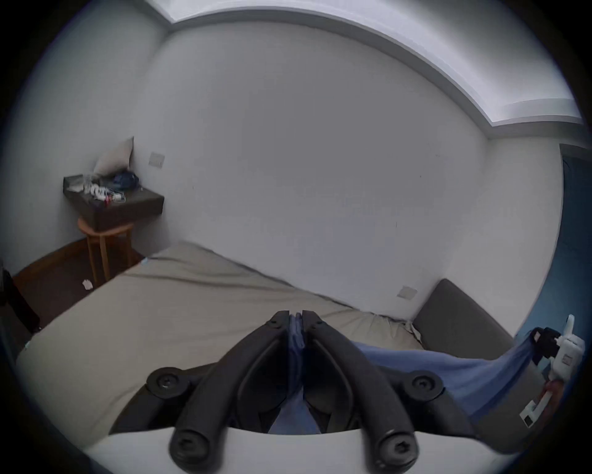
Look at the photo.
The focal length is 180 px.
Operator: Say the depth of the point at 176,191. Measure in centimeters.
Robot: It's 103.0 cm away.
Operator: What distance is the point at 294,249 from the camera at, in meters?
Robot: Around 1.096 m.
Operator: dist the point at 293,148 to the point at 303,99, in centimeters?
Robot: 32.6 cm
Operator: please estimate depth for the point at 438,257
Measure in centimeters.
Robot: Somewhere near 105.4 cm.
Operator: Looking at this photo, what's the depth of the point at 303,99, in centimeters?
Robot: 82.8 cm or so.
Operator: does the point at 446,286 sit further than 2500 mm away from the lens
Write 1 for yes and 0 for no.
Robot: 0
